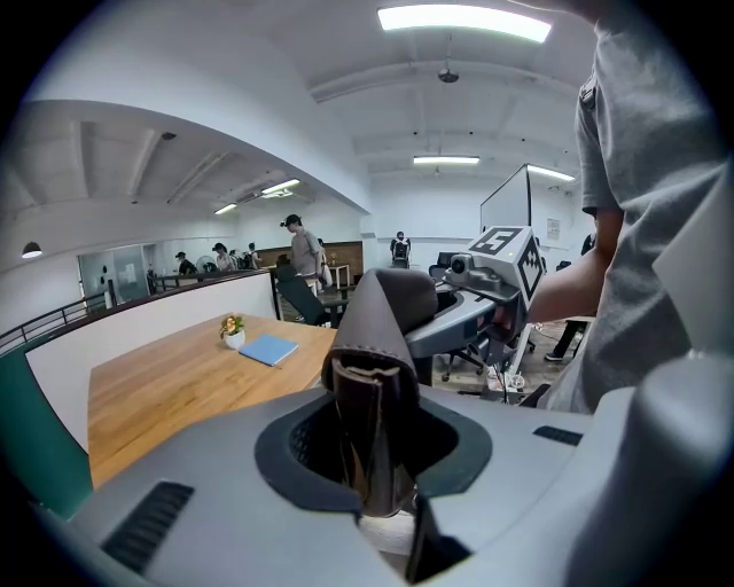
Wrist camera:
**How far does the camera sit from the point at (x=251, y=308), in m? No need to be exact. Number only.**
1.33

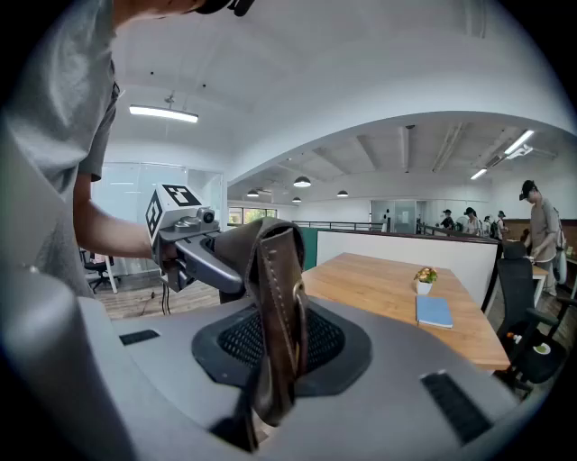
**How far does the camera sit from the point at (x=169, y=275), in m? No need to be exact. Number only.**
0.16

